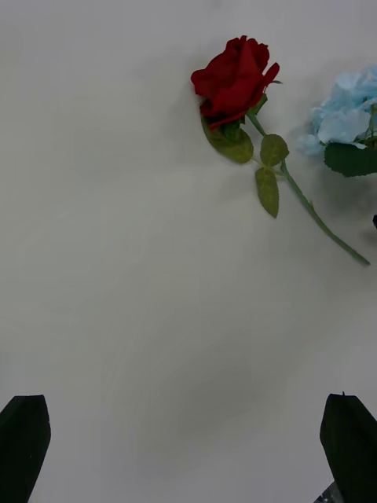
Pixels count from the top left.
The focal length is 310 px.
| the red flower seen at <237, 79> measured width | 6.1cm. |
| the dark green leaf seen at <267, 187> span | 5.6cm. |
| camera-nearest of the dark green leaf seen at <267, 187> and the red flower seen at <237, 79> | The red flower. |
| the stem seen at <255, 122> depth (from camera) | 34.2cm. |
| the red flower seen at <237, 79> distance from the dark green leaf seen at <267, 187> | 12.5cm. |
